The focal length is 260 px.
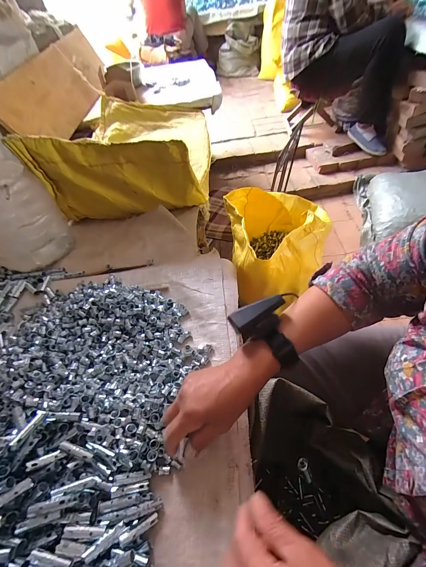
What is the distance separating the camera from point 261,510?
218mm

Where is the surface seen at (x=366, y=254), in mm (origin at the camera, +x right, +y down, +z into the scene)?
(202, -37, 320)

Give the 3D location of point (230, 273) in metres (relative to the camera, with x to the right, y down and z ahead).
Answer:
(0.039, -0.017, 0.514)

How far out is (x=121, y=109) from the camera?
915 mm

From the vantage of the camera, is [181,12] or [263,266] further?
[181,12]

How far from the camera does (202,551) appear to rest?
25.2 centimetres

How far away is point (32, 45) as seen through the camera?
0.83 metres

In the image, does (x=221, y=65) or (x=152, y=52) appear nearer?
(x=152, y=52)

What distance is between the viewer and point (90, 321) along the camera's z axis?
17.84 inches

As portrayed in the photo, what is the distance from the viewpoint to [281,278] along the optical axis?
506 mm

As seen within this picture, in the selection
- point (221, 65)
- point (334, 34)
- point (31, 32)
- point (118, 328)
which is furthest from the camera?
point (221, 65)

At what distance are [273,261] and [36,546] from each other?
458 millimetres

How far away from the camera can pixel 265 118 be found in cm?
182.5

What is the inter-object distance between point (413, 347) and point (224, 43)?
2.31m

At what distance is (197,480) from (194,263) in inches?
14.36

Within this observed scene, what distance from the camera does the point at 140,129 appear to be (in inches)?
37.05

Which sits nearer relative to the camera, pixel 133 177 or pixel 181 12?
pixel 133 177

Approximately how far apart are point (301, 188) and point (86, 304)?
1.33 m

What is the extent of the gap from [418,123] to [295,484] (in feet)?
5.33

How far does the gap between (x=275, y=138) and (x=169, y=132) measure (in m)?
0.97

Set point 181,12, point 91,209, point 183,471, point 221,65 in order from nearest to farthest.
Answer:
point 183,471 < point 91,209 < point 181,12 < point 221,65

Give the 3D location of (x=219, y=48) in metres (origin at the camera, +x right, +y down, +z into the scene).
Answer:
(0.069, -1.593, 1.894)

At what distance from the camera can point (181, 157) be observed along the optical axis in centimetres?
51.5
